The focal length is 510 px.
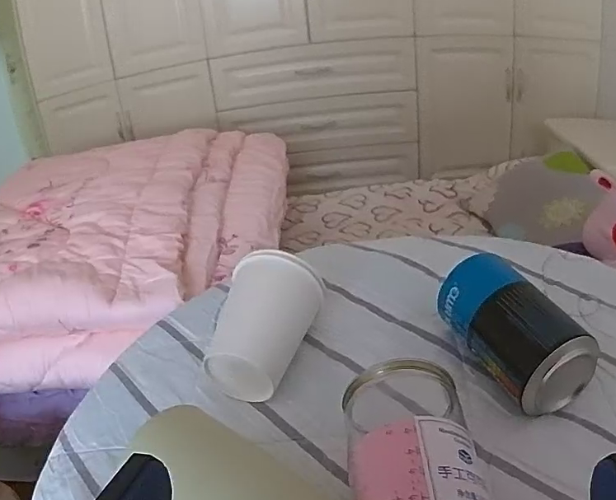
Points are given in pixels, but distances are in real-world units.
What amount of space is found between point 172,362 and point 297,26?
1706mm

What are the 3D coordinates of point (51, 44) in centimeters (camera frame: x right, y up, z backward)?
(-108.8, 87.7, -181.5)

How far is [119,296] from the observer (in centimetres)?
84.4

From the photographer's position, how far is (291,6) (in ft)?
5.819

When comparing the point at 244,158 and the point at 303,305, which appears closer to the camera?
the point at 303,305

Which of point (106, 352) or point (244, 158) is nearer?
point (106, 352)

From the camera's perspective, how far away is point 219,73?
1901 mm

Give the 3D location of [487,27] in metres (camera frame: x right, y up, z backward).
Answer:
(0.667, 0.894, -1.770)

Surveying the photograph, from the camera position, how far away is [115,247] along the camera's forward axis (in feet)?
3.189

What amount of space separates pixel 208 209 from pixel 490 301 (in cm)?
91.4

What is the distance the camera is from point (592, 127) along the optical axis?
5.013 ft

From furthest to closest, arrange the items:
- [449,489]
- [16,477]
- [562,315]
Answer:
[16,477], [562,315], [449,489]

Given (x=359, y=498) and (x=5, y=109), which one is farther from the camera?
(x=5, y=109)

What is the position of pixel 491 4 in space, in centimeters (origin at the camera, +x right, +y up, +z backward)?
(66.9, 97.9, -172.4)

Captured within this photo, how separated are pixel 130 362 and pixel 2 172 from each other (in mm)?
3260

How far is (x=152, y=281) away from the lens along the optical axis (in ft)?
2.841

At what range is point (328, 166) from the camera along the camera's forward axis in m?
2.071

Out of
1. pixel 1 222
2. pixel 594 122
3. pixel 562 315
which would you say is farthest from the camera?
pixel 594 122

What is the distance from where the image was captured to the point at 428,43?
1822mm

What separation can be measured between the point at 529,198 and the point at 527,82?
0.930 meters

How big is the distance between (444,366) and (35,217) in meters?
1.167

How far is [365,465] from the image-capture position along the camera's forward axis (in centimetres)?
22.3

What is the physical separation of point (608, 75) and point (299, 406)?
6.653 feet
